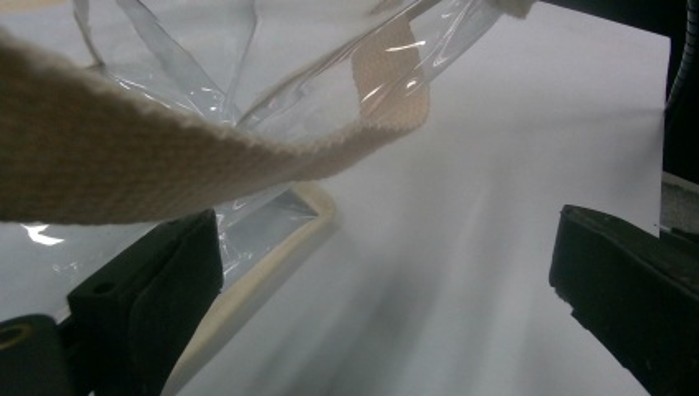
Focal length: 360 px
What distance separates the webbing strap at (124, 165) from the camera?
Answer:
Around 4.0 cm.
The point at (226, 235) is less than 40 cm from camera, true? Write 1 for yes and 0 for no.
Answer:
1
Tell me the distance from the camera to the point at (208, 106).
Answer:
Approximately 24.9 cm.
